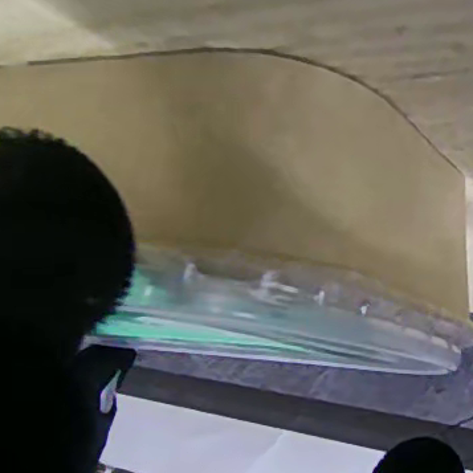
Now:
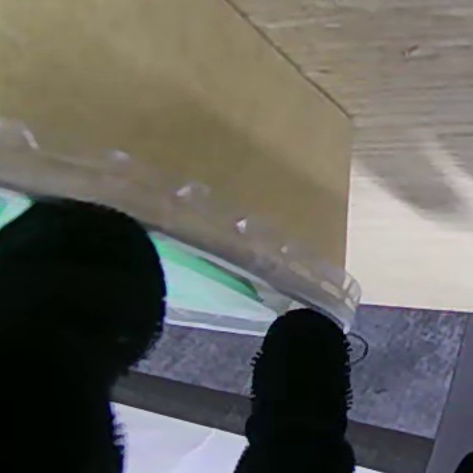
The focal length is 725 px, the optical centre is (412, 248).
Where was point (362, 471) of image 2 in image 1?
hidden
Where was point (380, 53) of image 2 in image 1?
out of view
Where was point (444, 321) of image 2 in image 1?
out of view
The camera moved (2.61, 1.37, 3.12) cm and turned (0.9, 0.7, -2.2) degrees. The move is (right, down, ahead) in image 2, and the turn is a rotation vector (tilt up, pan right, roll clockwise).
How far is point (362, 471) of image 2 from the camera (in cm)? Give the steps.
Same point in image 1: hidden, so can't triangulate
Estimated depth ~ 40.3 cm
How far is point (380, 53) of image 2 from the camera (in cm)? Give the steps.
Same point in image 1: out of view, so can't triangulate
Estimated depth ~ 12.7 cm
